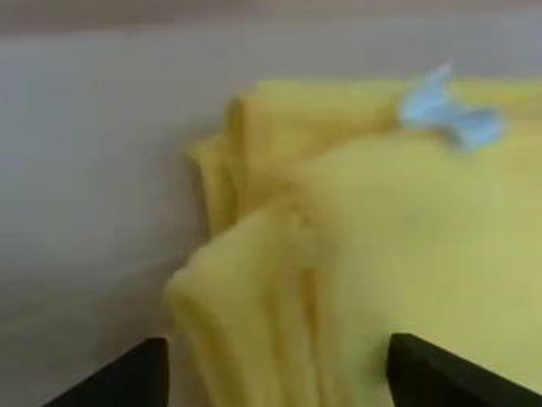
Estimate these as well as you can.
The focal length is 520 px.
left/right distance from the fingertips to the layered folds near (256, 360)
0.5 centimeters left

